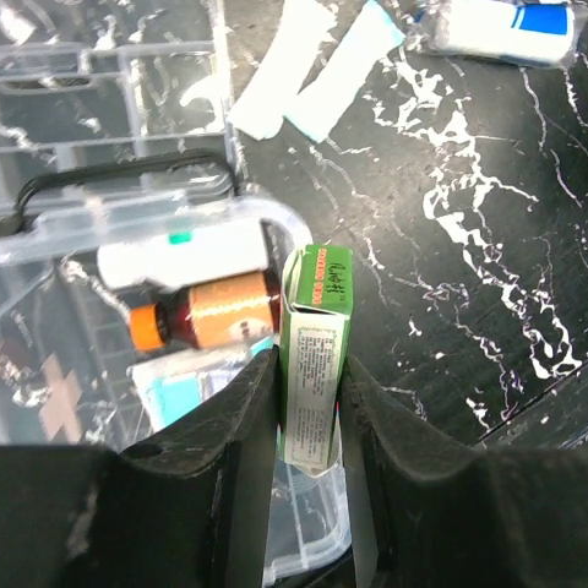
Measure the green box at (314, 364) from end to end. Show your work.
Real size ~ 6.6 cm
Endpoints: (310, 472), (319, 245)
Size in the image = sqrt((319 - 310)**2 + (472 - 245)**2) = 227 px
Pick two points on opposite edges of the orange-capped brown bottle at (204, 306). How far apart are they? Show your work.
Real size ~ 4.0 cm
Endpoints: (200, 284), (212, 347)
Size in the image = sqrt((212 - 200)**2 + (347 - 284)**2) = 64 px
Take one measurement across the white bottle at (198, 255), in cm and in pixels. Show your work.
Real size ~ 10.1 cm
Endpoints: (100, 275), (265, 243)
Size in the image = sqrt((265 - 100)**2 + (275 - 243)**2) = 168 px
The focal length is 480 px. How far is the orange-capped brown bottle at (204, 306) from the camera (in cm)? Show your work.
Depth = focal length * real size / size in the image = 480 * 4.0 / 64 = 30.0 cm
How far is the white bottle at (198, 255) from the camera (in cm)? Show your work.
Depth = focal length * real size / size in the image = 480 * 10.1 / 168 = 28.9 cm
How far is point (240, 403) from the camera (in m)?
0.10
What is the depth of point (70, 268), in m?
0.32
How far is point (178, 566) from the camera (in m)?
0.06
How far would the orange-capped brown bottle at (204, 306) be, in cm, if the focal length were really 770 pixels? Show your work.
Depth = focal length * real size / size in the image = 770 * 4.0 / 64 = 48.1 cm
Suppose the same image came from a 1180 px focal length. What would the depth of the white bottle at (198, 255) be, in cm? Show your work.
Depth = focal length * real size / size in the image = 1180 * 10.1 / 168 = 70.9 cm
